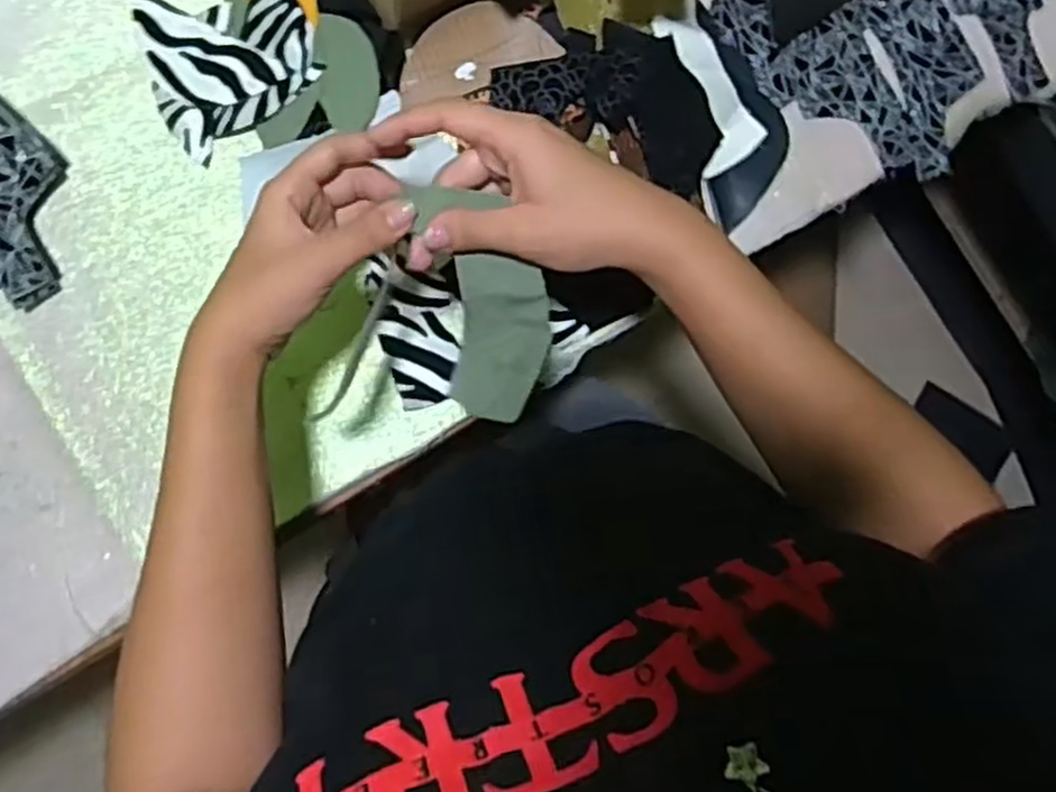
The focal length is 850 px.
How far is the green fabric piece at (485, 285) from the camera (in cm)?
41.1
